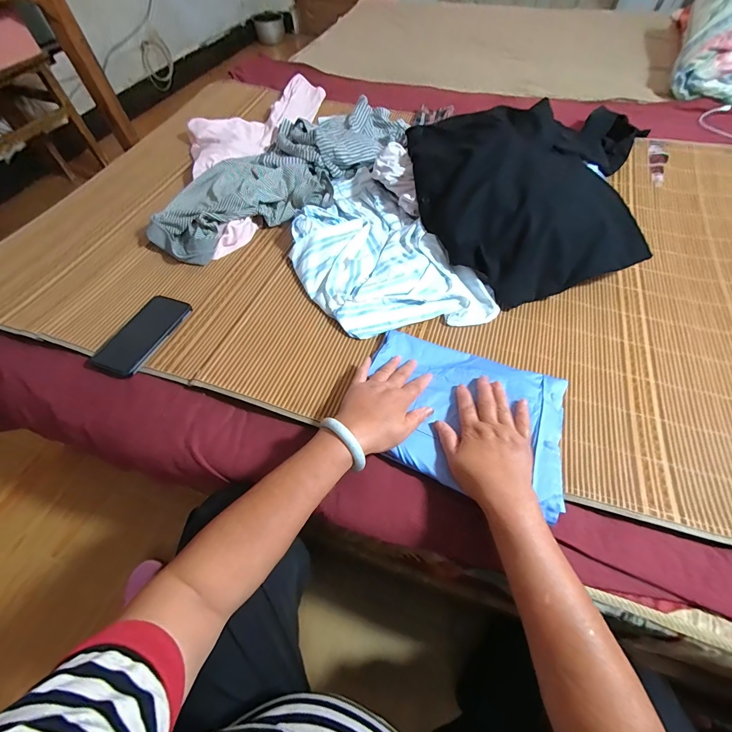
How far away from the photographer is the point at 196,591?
0.314 m

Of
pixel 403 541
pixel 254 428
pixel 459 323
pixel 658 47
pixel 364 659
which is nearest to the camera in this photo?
pixel 403 541

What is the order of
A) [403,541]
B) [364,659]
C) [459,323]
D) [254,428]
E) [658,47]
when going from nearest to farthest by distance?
[403,541] → [254,428] → [459,323] → [364,659] → [658,47]

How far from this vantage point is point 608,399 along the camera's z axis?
50.7 centimetres

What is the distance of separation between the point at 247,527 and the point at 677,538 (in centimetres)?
49.3

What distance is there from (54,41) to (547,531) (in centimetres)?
176.2

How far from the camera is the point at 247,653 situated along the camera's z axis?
389mm

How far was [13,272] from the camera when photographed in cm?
65.6

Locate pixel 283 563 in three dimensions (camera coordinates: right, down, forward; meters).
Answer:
(-0.106, 0.255, 0.442)

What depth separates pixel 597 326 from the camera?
58.9 centimetres

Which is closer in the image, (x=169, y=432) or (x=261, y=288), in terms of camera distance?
(x=169, y=432)

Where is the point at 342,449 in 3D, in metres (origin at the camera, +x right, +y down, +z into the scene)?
(-0.027, 0.095, 0.390)

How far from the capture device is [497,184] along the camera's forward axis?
58.0cm

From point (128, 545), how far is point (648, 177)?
5.045 ft

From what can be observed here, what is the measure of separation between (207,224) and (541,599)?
74.9 centimetres

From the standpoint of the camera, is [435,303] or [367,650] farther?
[367,650]

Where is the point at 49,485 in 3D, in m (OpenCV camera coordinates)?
(-0.793, 0.299, 0.872)

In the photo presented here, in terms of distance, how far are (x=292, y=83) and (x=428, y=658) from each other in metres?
1.447

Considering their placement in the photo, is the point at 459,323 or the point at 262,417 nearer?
the point at 262,417

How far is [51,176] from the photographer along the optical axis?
1518 millimetres

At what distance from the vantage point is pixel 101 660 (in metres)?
0.237

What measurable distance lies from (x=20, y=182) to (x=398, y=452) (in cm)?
200.0

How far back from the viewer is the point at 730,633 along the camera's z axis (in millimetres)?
359
